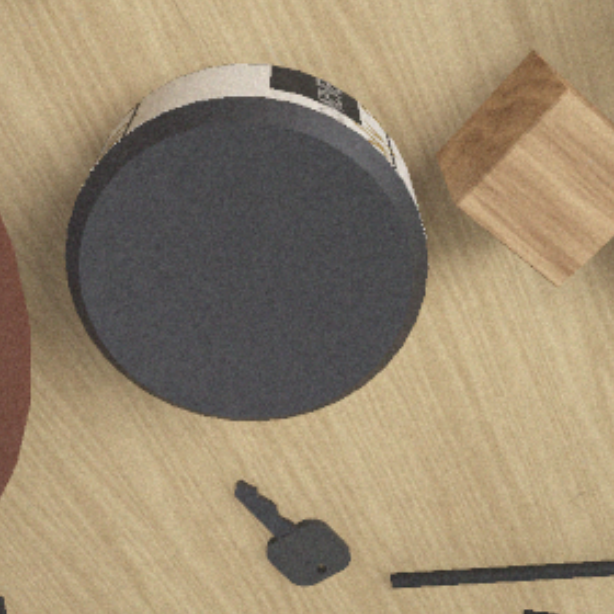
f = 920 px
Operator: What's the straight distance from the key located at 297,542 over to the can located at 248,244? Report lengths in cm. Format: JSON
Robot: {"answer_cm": 12.7}
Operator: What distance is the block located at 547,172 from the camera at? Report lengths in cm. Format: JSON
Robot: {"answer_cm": 20.1}
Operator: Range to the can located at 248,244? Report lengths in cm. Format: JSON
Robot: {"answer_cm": 20.7}
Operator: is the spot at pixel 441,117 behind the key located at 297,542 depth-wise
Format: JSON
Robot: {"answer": false}
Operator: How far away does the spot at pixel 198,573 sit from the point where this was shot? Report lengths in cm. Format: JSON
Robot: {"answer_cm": 30.6}
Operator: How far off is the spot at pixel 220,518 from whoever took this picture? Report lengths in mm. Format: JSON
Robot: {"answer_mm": 294}
